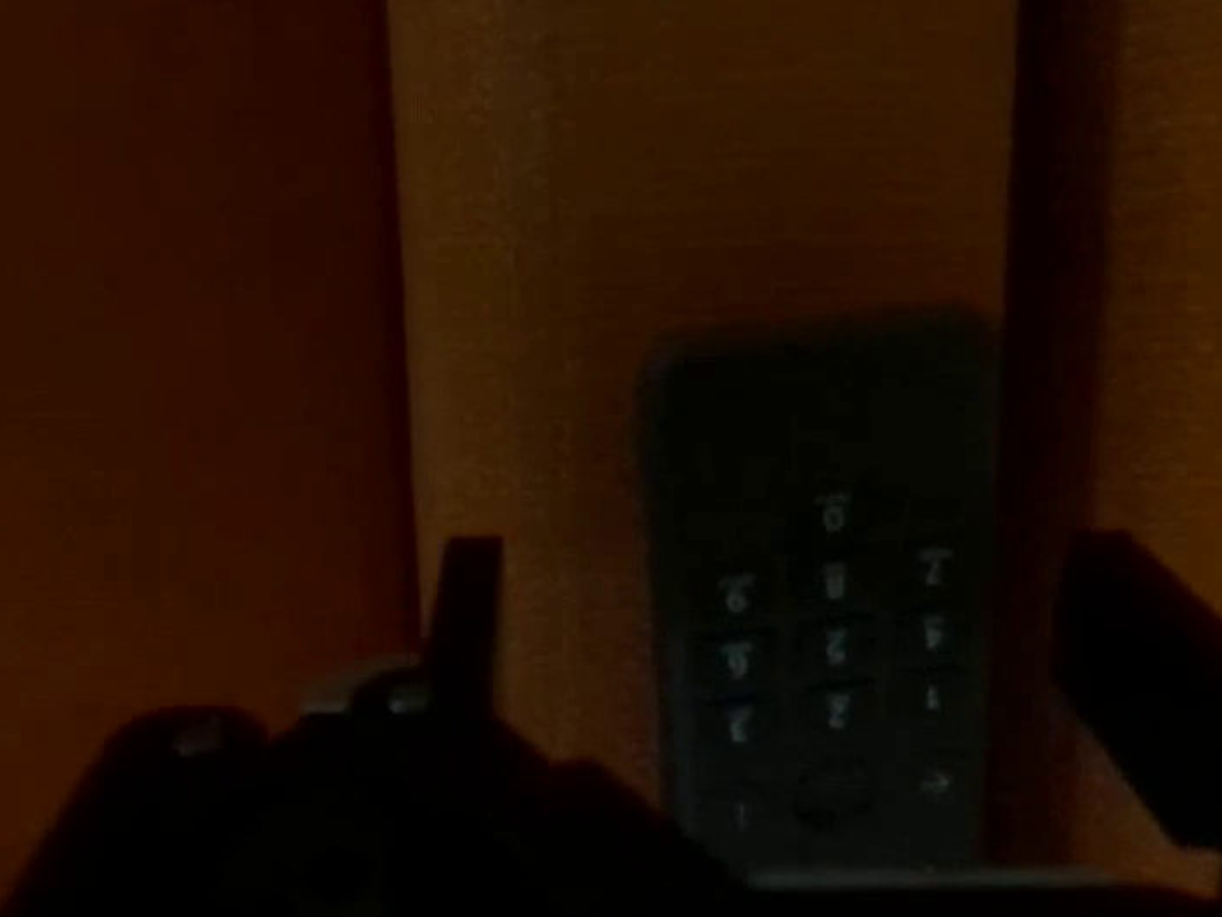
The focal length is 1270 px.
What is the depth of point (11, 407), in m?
0.360
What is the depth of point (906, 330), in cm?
16.9
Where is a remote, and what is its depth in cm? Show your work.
Location: (821, 426)
Opposite edges: (652, 599), (987, 588)
Apparent span = √((987 - 652)² + (599 - 588)²) = 335 px
Physical span ≈ 4.7 cm
Depth = focal length × physical span / apparent span = 1270 × 4.7 / 335 = 17.8 cm
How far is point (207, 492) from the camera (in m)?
0.372
